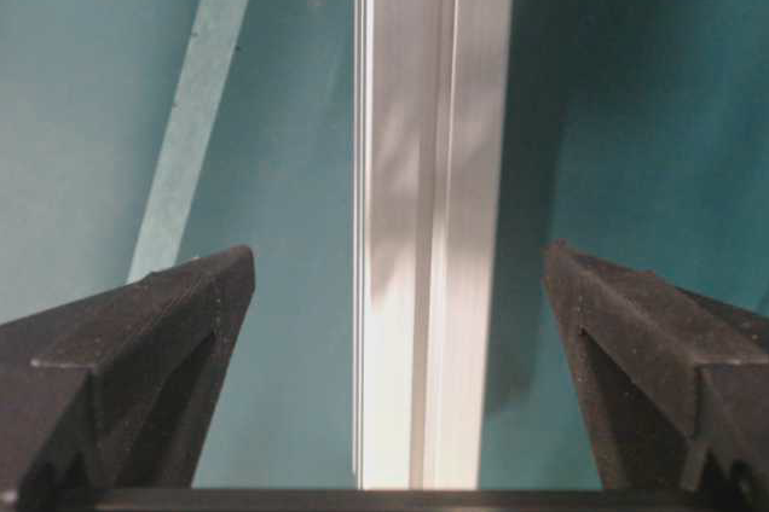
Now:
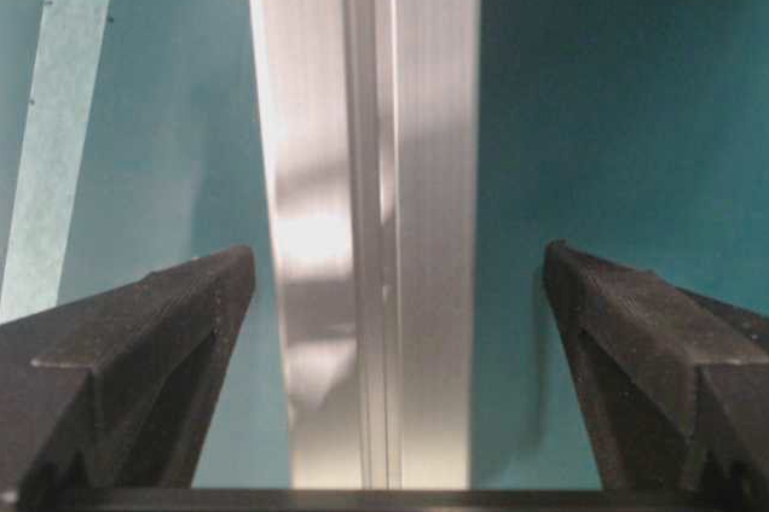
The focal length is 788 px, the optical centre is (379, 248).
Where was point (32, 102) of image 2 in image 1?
[175, 105]
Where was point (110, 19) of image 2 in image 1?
[237, 48]
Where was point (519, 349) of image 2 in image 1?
[519, 312]
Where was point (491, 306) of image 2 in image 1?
[500, 276]
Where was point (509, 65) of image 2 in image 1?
[523, 96]
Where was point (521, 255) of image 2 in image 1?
[525, 238]
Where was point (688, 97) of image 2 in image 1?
[655, 125]
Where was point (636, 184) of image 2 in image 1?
[614, 189]
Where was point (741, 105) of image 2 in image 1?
[694, 134]
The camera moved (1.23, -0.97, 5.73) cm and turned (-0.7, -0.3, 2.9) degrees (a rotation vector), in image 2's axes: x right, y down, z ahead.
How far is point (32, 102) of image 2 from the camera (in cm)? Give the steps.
Same point in image 1: (175, 105)
Lens distortion: small
With the camera's turn undone = (175, 105) rotated by (0.7, 0.3, -2.9) degrees = (172, 106)
Shift in x = 172 − 32 = 140 px
Pixels from centre = 172 − 379 = -207 px
Depth = (focal length × move right − pixels from centre × move ahead) / shift = (788 × 1.23 − (-207) × 5.73) / 140 = (969.24 − (-1186.11)) / 140 = 2155.35 / 140 = 15.4 cm
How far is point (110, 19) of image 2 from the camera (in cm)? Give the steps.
Same point in image 1: (237, 48)
Lens distortion: small
With the camera's turn undone = (237, 48) rotated by (0.7, 0.3, -2.9) degrees = (231, 45)
Shift in x = 231 − 110 = 121 px
Pixels from centre = 231 − 379 = -148 px
Depth = (focal length × move right − pixels from centre × move ahead) / shift = (788 × 1.23 − (-148) × 5.73) / 121 = (969.24 − (-848.04)) / 121 = 1817.28 / 121 = 15.0 cm
